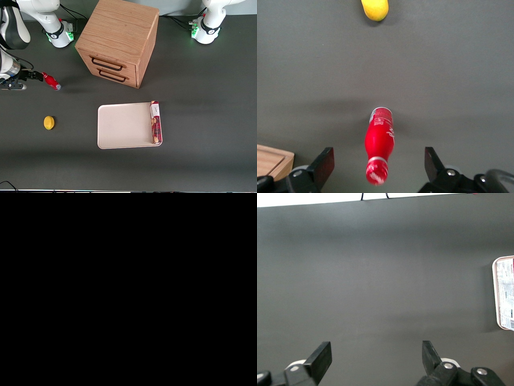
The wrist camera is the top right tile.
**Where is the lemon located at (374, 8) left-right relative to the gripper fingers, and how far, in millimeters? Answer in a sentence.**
Lining my fingers up with the lemon located at (374, 8) takes a sideways move of 13 millimeters to the left.

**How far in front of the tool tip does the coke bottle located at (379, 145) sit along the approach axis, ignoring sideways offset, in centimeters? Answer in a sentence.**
Depth-wise, along the approach, the coke bottle located at (379, 145) lies in front of the fingers by 5.4 centimeters.

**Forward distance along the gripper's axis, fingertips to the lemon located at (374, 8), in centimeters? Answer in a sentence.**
Along where the gripper points, the separation between its tips and the lemon located at (374, 8) is 13.8 centimeters.

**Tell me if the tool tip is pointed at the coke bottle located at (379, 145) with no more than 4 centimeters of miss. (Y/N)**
Y

